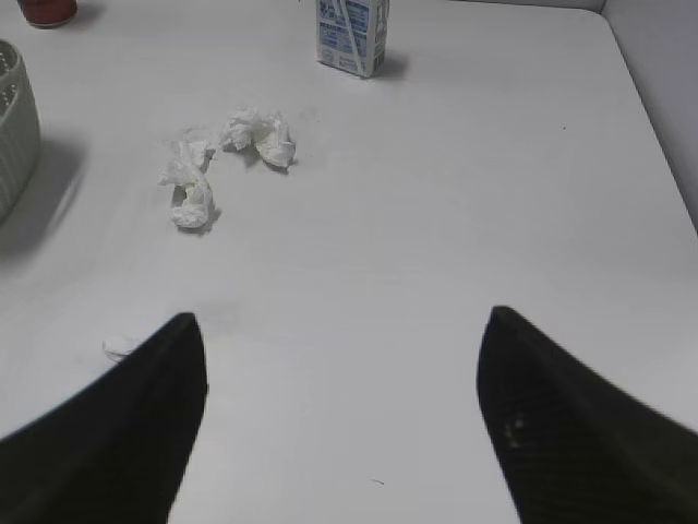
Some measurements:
The blue-and-white carton located at 351,34 — depth? Report lengths in millimeters. No need to be exact.

513

Estimate how far from the lens the long twisted wad located at 193,168 is. Report lengths in millimeters. No need to be exact.

460

Which is nearer in depth, point 498,115 or point 79,240?

point 79,240

Can you tell how far point 483,394 is from the camera? Report lengths in millimeters. No need to be exact.

119

distance the long twisted wad located at 193,168 and point 498,115
Report lengths in millimeters. No need to be exact.

287

